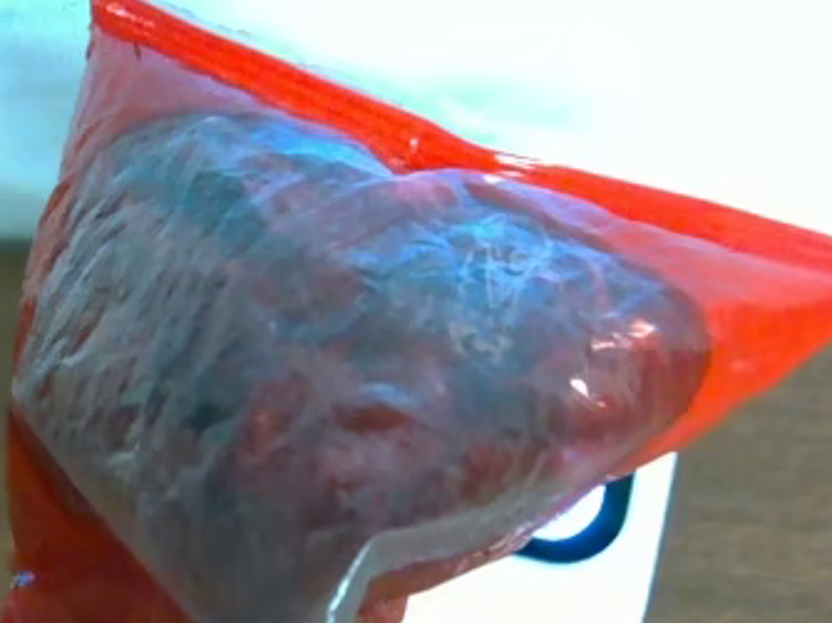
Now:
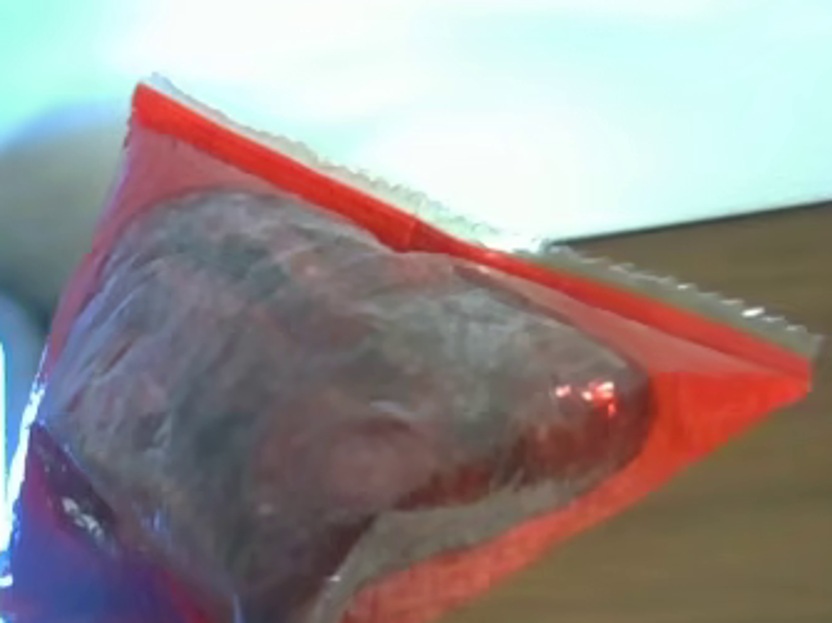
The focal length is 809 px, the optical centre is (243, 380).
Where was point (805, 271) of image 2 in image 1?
out of view
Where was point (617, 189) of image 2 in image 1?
out of view
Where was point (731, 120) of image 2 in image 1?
out of view
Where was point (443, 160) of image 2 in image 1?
out of view
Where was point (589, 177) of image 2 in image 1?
out of view
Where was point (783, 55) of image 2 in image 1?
out of view
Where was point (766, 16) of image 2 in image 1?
out of view
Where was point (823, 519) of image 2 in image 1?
out of view
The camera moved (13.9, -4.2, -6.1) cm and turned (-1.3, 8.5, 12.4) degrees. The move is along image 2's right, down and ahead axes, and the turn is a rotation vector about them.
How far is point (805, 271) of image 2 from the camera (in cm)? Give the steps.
In image 1: out of view, so can't triangulate
Estimated depth ≈ 30.5 cm
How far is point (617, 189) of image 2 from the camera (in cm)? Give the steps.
In image 1: out of view, so can't triangulate
Estimated depth ≈ 29.9 cm
